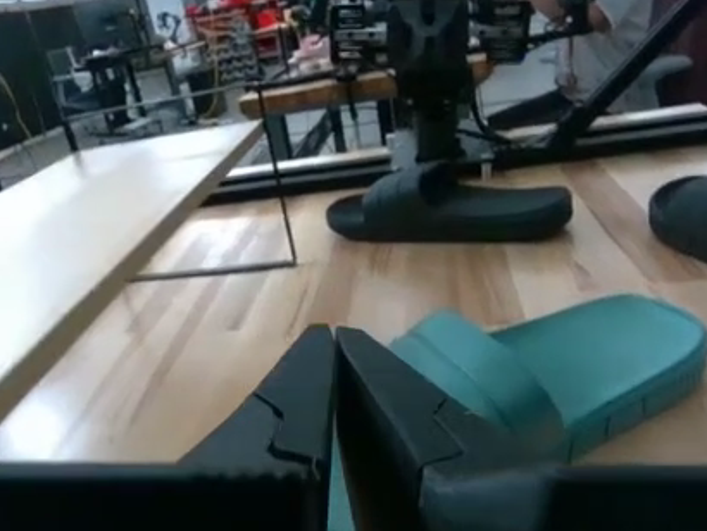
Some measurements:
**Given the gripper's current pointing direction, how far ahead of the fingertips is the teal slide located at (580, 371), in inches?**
Approx. 7 inches.

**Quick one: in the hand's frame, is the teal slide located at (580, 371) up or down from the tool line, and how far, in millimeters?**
It's 108 millimeters down in the gripper's frame.

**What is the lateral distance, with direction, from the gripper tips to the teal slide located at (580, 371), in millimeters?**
Close to 149 millimeters to the right.

